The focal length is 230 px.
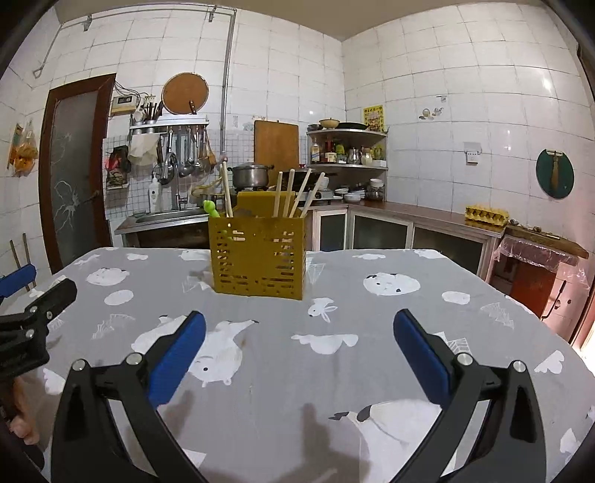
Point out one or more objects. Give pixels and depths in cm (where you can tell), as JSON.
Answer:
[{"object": "green-handled utensil", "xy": [212, 208], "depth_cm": 33.5}, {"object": "pale wooden chopsticks", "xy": [289, 194]}]

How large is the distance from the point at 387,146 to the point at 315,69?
3.622 ft

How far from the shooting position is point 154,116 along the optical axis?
1185 mm

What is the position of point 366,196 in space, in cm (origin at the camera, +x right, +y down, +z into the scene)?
(63.2, -44.0, 203.4)

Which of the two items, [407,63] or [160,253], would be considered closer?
[160,253]

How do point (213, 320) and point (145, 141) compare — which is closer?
point (213, 320)

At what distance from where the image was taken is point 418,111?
151.4 centimetres

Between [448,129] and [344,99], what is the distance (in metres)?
1.250

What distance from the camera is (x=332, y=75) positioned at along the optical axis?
197.3cm

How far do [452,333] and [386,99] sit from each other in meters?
2.195

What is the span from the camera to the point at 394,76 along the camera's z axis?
5.178ft

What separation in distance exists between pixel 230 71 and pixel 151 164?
3.229 feet

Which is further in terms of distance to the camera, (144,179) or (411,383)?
(144,179)

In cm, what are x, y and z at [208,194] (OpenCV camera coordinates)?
(-66.7, -37.1, 159.3)

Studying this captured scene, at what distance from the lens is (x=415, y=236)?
1.267 metres

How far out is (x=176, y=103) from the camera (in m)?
1.273

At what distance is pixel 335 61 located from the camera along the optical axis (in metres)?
1.942

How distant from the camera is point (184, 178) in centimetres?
144.5
